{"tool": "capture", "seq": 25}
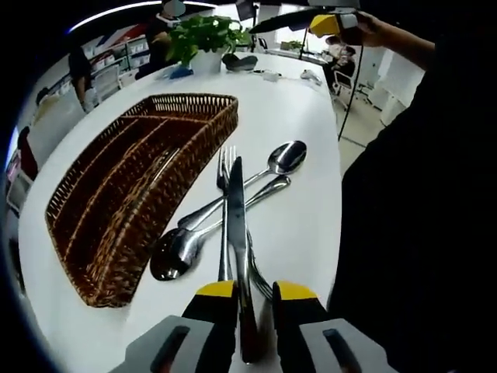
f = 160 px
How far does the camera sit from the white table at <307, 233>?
The white table at <307, 233> appears at a camera distance of 17.5 cm.

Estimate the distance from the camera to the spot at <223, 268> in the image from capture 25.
The camera is separated from the spot at <223, 268> in the image from capture 25 by 14.1 cm.

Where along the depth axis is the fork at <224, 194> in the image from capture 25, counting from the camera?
By my estimate, the fork at <224, 194> in the image from capture 25 is 18.8 cm from the camera.

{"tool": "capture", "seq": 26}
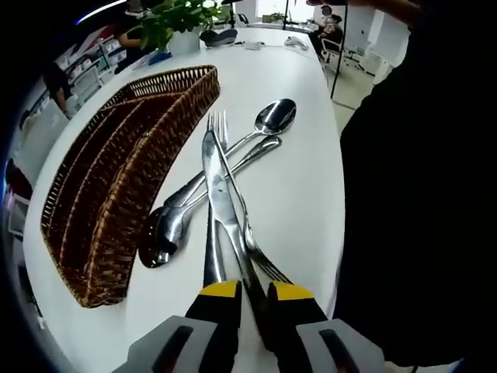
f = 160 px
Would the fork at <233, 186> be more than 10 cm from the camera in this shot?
yep

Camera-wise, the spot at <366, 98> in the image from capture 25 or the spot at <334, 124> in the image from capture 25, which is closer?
Of the two, the spot at <366, 98> in the image from capture 25 and the spot at <334, 124> in the image from capture 25, the one nearest the camera is the spot at <334, 124> in the image from capture 25.

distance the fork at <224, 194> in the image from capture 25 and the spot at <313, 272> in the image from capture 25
The Euclidean distance from the fork at <224, 194> in the image from capture 25 to the spot at <313, 272> in the image from capture 25 measures 13.1 cm.

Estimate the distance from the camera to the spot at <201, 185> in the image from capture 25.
The scene depth at the spot at <201, 185> in the image from capture 25 is 19.7 cm.

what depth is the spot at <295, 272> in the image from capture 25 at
The distance between the lens and the spot at <295, 272> in the image from capture 25 is 15.0 cm.

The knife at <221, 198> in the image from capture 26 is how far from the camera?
From where the picture was taken, the knife at <221, 198> in the image from capture 26 is about 15.0 cm away.

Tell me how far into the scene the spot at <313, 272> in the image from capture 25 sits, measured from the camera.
The camera sees the spot at <313, 272> in the image from capture 25 at a depth of 15.1 cm.

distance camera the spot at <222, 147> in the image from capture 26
The distance between the camera and the spot at <222, 147> in the image from capture 26 comes out to 17.7 cm.

